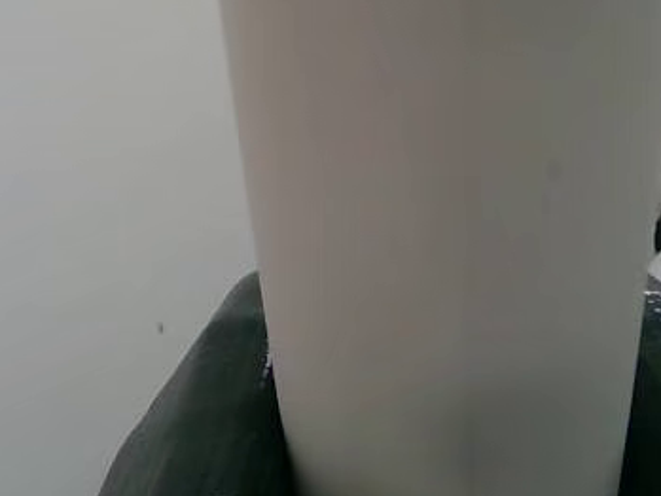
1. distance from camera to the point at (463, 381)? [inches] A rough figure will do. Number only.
2
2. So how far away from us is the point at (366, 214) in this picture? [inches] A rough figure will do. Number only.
2
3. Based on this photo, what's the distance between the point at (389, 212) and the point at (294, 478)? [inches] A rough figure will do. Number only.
1
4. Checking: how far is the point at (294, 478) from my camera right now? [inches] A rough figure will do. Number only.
3
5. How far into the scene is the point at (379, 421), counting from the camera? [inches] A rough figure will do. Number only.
2
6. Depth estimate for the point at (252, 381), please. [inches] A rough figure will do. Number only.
3
